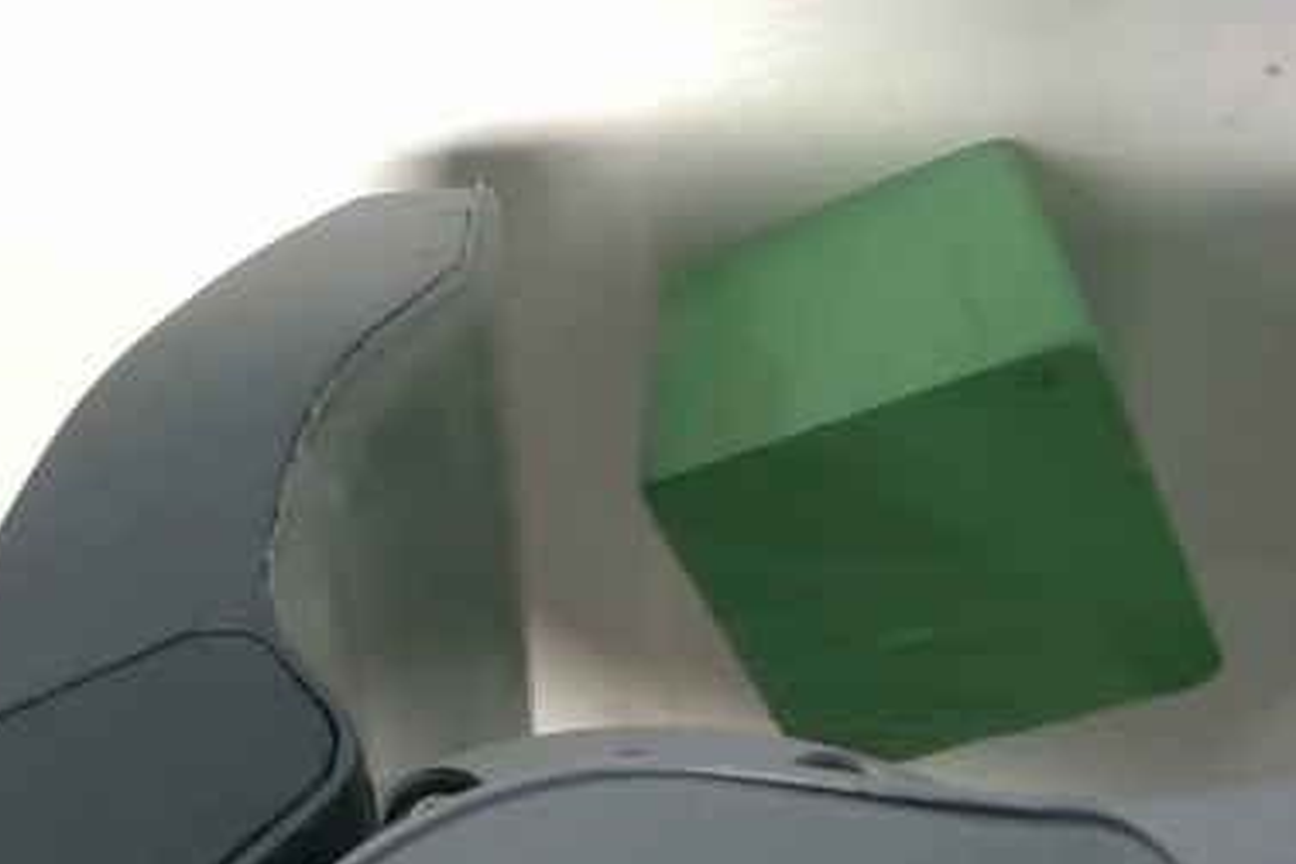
the green cube located at (900, 488) measured width:
3.7 centimetres
